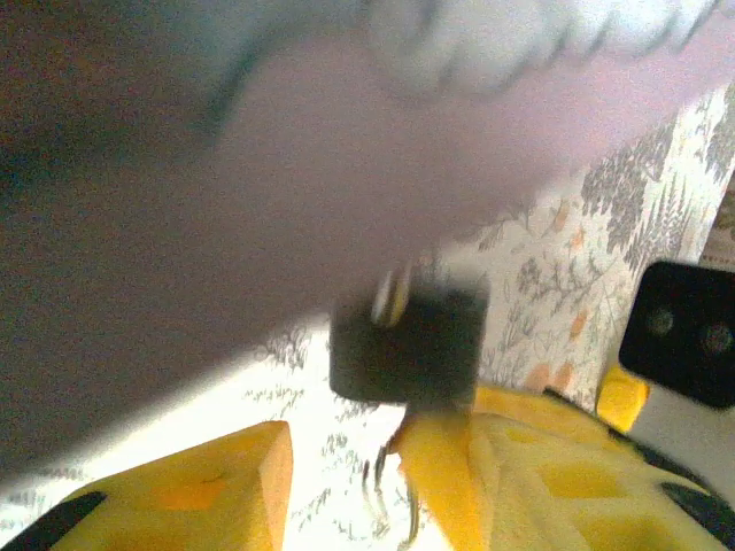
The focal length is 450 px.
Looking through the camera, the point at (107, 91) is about 0.076 m away.
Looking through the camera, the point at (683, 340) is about 0.139 m away.
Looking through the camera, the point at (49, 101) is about 0.071 m away.
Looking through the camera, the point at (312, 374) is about 0.130 m away.
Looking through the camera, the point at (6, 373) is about 0.078 m away.
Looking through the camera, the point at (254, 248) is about 0.104 m away.
